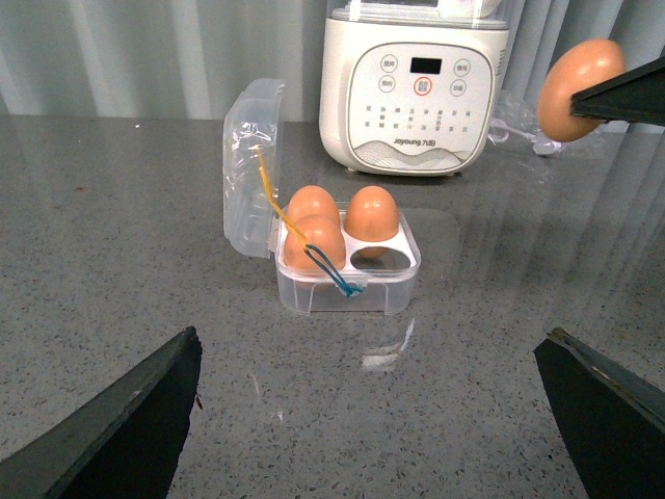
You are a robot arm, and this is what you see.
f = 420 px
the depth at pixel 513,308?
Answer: Roughly 0.308 meters
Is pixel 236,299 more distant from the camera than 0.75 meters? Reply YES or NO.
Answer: NO
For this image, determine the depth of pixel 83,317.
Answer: Roughly 0.277 meters
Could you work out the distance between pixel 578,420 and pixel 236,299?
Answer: Roughly 0.245 meters
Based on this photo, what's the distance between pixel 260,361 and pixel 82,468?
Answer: Roughly 0.195 meters
